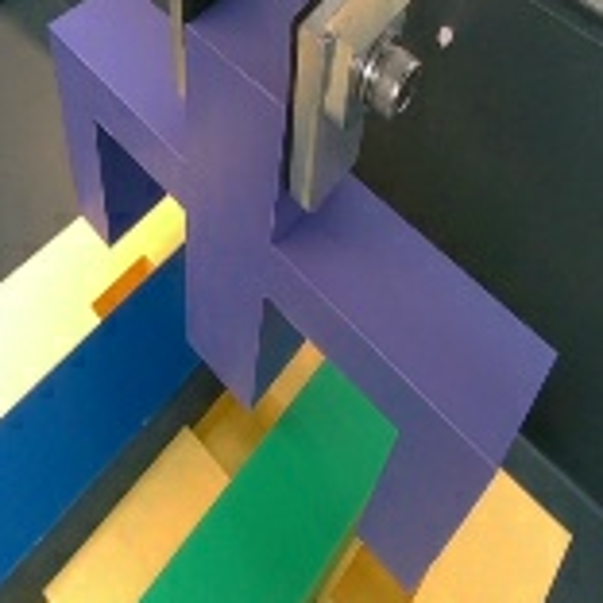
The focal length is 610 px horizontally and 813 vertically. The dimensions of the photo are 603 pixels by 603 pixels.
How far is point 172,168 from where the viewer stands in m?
0.169

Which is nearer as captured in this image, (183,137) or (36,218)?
(183,137)

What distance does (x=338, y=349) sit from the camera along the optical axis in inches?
6.10

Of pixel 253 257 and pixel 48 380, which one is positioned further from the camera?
pixel 48 380

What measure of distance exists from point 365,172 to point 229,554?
19.4 cm

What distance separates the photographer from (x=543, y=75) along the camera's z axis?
0.272 metres

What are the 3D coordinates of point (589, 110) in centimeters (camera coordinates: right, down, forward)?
(12.1, -6.1, 26.6)

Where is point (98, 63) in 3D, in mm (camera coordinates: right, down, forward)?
(-62, -55, 176)

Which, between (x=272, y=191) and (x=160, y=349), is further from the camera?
(x=160, y=349)

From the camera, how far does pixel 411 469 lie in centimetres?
15.7

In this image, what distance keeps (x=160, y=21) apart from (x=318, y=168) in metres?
0.088

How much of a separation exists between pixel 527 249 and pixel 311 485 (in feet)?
0.498

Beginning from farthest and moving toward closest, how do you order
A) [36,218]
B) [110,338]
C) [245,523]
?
[36,218]
[110,338]
[245,523]

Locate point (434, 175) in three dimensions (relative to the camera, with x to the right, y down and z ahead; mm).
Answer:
(68, -49, 318)

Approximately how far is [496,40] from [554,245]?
0.076 m

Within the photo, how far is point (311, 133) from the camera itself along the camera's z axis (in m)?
0.124

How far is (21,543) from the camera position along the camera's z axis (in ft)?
0.615

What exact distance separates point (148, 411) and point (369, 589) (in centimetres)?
10.9

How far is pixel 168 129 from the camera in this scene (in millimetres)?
167

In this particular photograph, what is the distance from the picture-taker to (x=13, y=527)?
0.189 metres

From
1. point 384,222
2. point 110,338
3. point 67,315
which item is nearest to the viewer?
point 384,222

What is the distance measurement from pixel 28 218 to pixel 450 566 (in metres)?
0.269

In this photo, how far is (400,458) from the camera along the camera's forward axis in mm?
159
